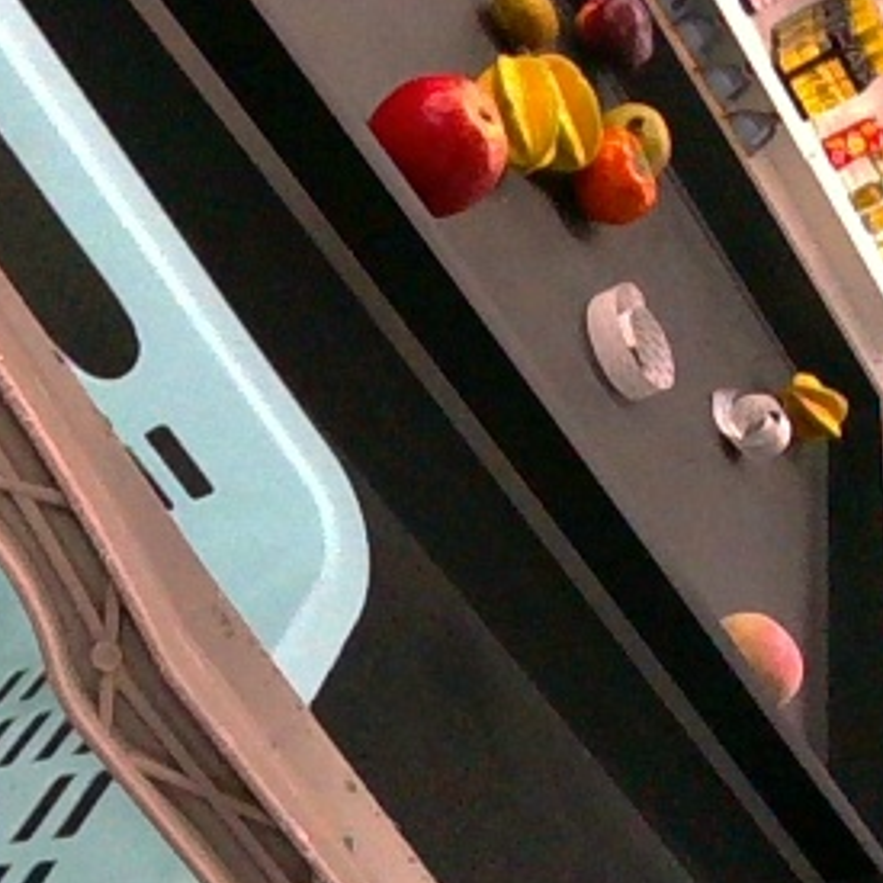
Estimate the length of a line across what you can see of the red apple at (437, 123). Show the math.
Real size ≈ 9.7 cm
Opposite edges: (408, 81), (487, 194)
Apparent size = sqrt((487 - 408)^2 + (194 - 81)^2) = 138 px
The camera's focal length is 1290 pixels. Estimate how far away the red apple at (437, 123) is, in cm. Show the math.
Depth = focal length * real size / apparent size = 1290 * 9.7 / 138 = 90.7 cm
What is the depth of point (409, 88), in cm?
90.7
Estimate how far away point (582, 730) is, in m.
0.81
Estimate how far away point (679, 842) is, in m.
0.86
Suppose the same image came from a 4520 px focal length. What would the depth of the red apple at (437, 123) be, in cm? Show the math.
Depth = focal length * real size / apparent size = 4520 * 9.7 / 138 = 317.7 cm
